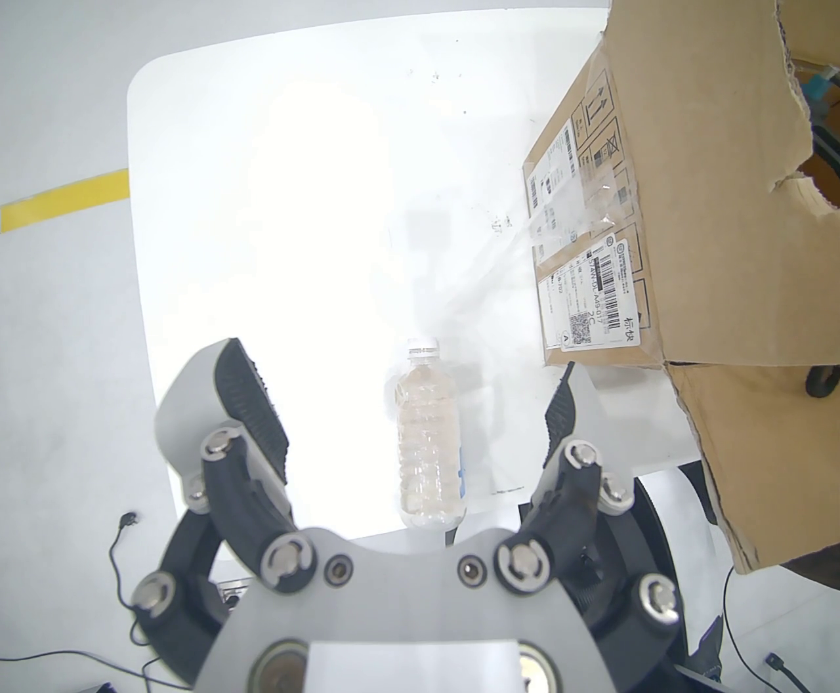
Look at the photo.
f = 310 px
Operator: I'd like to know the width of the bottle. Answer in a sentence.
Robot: The bottle has a width of 5.7 centimeters.
